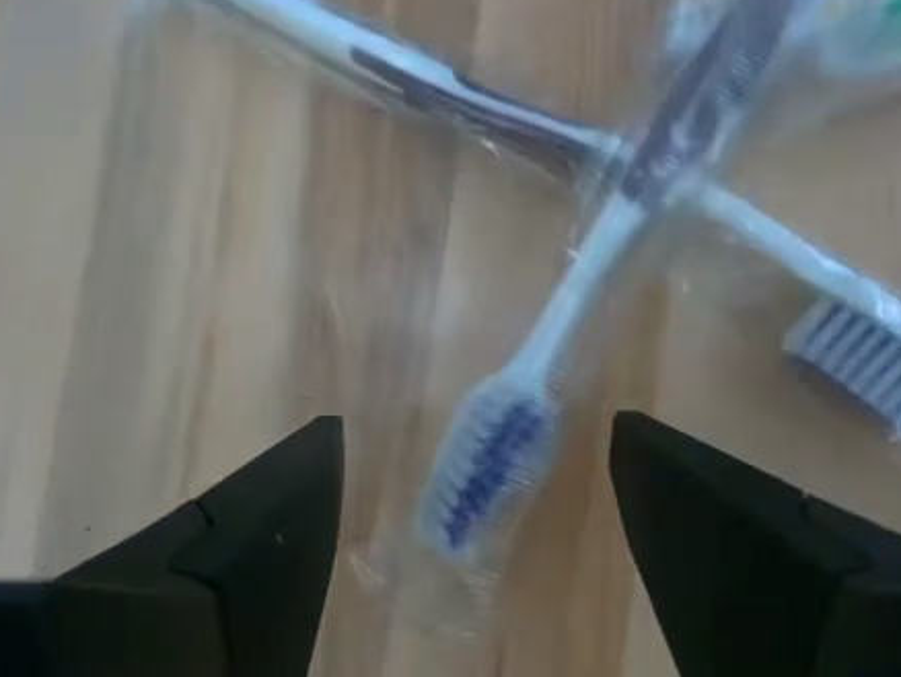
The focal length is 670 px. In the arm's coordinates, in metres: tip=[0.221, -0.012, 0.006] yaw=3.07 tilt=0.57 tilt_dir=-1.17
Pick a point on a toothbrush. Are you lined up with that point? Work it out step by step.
Toothbrush: pixel (375, 62)
Spot straight below the gripper: (485, 431)
Error right in the picture ≈ -0.022 m
Error up in the picture ≈ 0.074 m
Picture right, in the arm's axes = (cos(yaw), sin(yaw)) = (cos(3.07), sin(3.07)) = (-0.997, 0.072)
Picture up, in the arm's axes = (-sin(yaw), cos(yaw)) = (-0.072, -0.997)
Move = error right · picture right + error up · picture up = -0.022 · (-0.997, 0.072) + 0.074 · (-0.072, -0.997) = (0.017, -0.075) m
Target = tip + move = (0.221, -0.012) + (0.017, -0.075) = (0.238, -0.087) m
Length of the move = √(0.017² + (-0.075)²) = 0.077 m
Lined up (within 0.02 m)? 0.077 ≥ 0.02, so no
